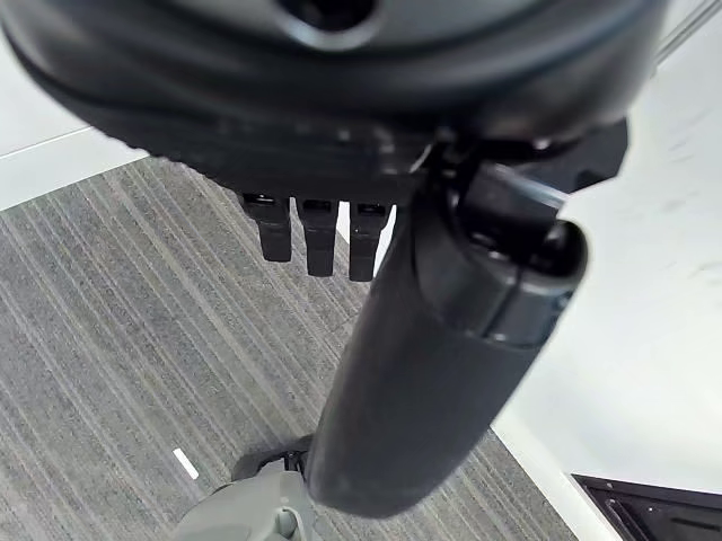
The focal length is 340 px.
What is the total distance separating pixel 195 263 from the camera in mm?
585

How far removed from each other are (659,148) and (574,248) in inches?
9.35

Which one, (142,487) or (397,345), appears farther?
(142,487)

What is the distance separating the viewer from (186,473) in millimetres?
493

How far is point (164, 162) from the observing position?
0.618 meters

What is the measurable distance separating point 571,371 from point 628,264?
0.604ft

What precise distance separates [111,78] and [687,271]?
0.339 meters

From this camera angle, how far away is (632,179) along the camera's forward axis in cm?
24.7

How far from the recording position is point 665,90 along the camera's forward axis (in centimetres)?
20.4

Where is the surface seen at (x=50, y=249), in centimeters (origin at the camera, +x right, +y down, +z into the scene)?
(-49.2, -5.2, 51.3)

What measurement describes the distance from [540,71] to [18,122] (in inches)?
26.44

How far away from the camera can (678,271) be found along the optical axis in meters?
0.258

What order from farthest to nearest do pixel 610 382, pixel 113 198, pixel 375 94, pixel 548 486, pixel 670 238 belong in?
pixel 548 486 → pixel 113 198 → pixel 610 382 → pixel 670 238 → pixel 375 94

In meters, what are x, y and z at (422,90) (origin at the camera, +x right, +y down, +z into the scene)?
(0.007, -0.027, 0.048)

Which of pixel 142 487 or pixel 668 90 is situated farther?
pixel 142 487

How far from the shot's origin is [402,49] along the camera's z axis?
0.044 meters

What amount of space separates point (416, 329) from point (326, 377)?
569mm

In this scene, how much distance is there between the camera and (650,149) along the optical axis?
0.228m

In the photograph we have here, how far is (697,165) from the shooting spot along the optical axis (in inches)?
8.37

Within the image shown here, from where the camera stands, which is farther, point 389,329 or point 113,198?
point 113,198

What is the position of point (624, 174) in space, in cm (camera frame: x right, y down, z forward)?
(18.0, -8.0, 24.8)

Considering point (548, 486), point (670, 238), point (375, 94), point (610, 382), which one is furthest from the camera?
point (548, 486)

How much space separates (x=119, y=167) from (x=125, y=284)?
213 millimetres
